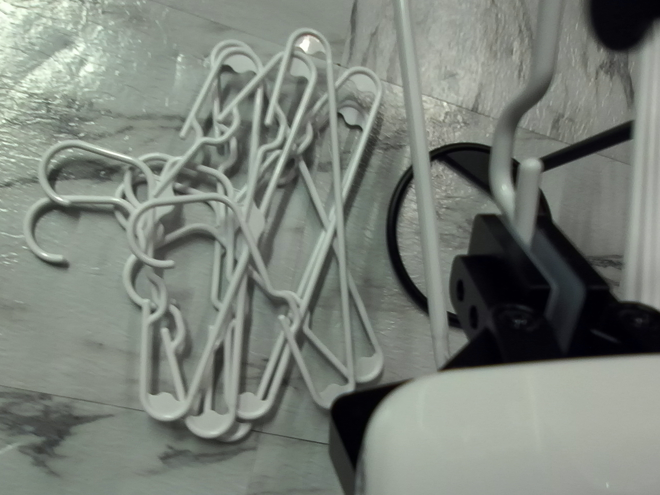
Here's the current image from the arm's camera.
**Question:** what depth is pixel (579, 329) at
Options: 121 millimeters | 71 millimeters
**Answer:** 121 millimeters

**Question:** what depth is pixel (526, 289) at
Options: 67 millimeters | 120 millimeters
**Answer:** 120 millimeters

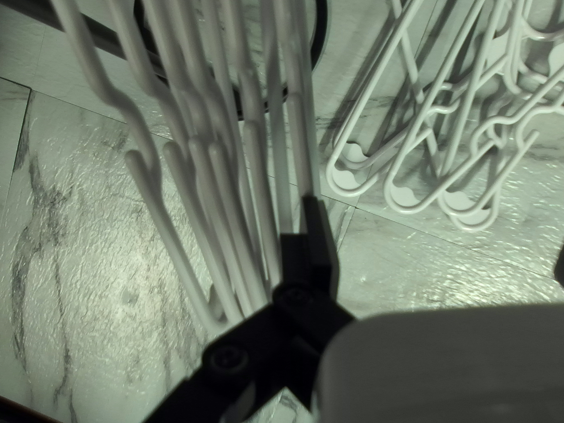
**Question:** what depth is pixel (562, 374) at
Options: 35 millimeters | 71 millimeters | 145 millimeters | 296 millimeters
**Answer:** 71 millimeters

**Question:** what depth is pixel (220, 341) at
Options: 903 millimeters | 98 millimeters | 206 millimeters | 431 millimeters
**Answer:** 98 millimeters

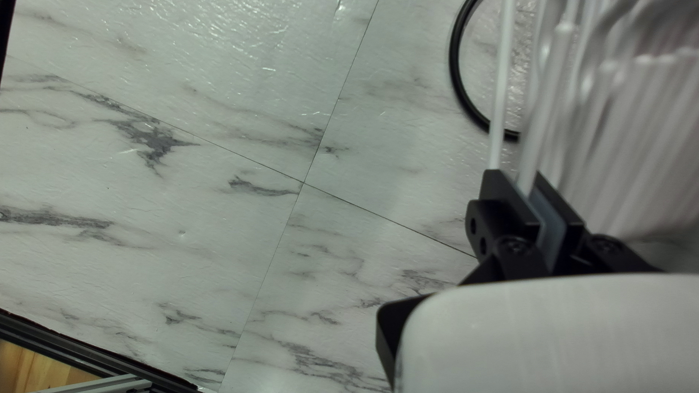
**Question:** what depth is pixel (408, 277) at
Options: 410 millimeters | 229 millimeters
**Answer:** 410 millimeters

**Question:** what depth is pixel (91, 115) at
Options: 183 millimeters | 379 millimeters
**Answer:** 379 millimeters

